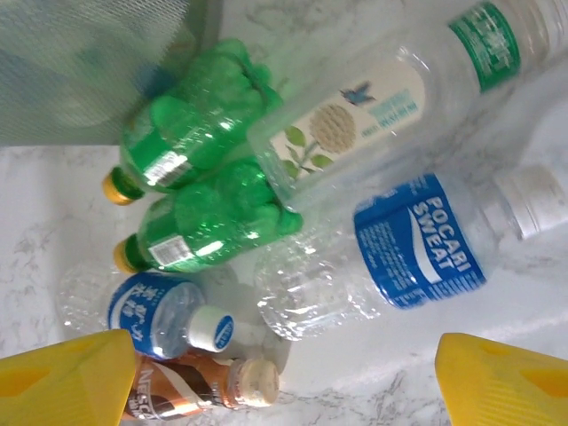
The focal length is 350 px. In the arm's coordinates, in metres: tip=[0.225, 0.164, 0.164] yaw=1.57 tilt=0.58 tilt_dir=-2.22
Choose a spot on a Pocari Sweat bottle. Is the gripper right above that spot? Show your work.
Pocari Sweat bottle: at (417, 244)
Going straight down, the gripper lands at: (370, 274)
Gap right in the picture ~ 0.021 m
Gap up in the picture ~ 0.017 m
Picture right, in the arm's axes = (cos(yaw), sin(yaw)) = (cos(1.57), sin(1.57)) = (0.001, 1.000)
Picture up, in the arm's axes = (-sin(yaw), cos(yaw)) = (-1.000, 0.001)
Move = gap right * picture right + gap up * picture up = 0.021 * (0.001, 1.000) + 0.017 * (-1.000, 0.001) = (-0.017, 0.021) m
Target = tip + move = (0.225, 0.164) + (-0.017, 0.021) = (0.208, 0.185) m
Length of the move = sqrt((-0.017)**2 + 0.021**2) = 0.027 m
Lined up (within 0.02 m)? 0.027 >= 0.02, so no
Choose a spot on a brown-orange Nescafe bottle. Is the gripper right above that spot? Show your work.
Brown-orange Nescafe bottle: at (178, 388)
Going straight down, the gripper lands at: (370, 274)
Gap right in the picture ~ -0.148 m
Gap up in the picture ~ -0.110 m
Picture right, in the arm's axes = (cos(yaw), sin(yaw)) = (cos(1.57), sin(1.57)) = (0.001, 1.000)
Picture up, in the arm's axes = (-sin(yaw), cos(yaw)) = (-1.000, 0.001)
Move = gap right * picture right + gap up * picture up = -0.148 * (0.001, 1.000) + (-0.110) * (-1.000, 0.001) = (0.110, -0.148) m
Target = tip + move = (0.225, 0.164) + (0.110, -0.148) = (0.335, 0.016) m
Length of the move = sqrt(0.110**2 + (-0.148)**2) = 0.184 m
Lined up (within 0.02 m)? 0.184 >= 0.02, so no
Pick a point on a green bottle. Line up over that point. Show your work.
Green bottle: at (182, 135)
Going straight down, the gripper lands at: (370, 274)
Gap right in the picture ~ -0.122 m
Gap up in the picture ~ 0.075 m
Picture right, in the arm's axes = (cos(yaw), sin(yaw)) = (cos(1.57), sin(1.57)) = (0.001, 1.000)
Picture up, in the arm's axes = (-sin(yaw), cos(yaw)) = (-1.000, 0.001)
Move = gap right * picture right + gap up * picture up = -0.122 * (0.001, 1.000) + 0.075 * (-1.000, 0.001) = (-0.075, -0.122) m
Target = tip + move = (0.225, 0.164) + (-0.075, -0.122) = (0.150, 0.042) m
Length of the move = sqrt((-0.075)**2 + (-0.122)**2) = 0.143 m
Already lined up (within 0.02 m)? 0.143 >= 0.02, so no
